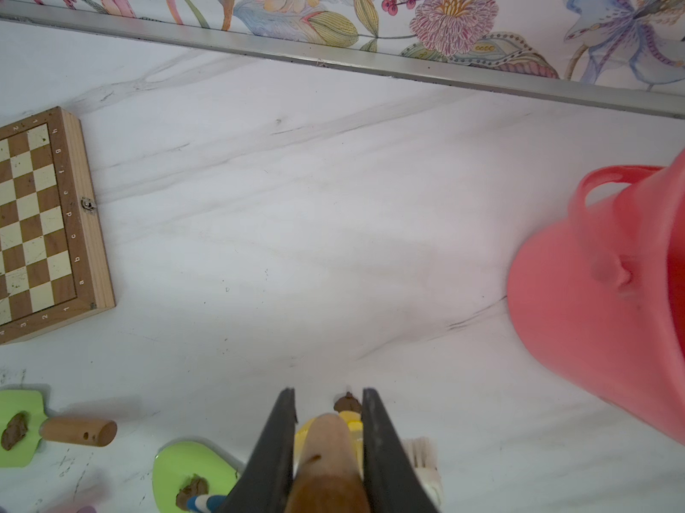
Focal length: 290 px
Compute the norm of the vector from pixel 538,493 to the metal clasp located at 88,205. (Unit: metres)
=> 0.565 m
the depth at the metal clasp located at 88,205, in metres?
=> 0.319 m
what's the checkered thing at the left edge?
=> It's a wooden chessboard that looks like a box with a clasp on its side.
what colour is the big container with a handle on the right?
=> It's a pinkish red.
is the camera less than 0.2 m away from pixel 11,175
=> No
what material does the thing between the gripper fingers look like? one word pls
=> Wood
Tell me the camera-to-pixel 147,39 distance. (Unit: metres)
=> 0.367 m
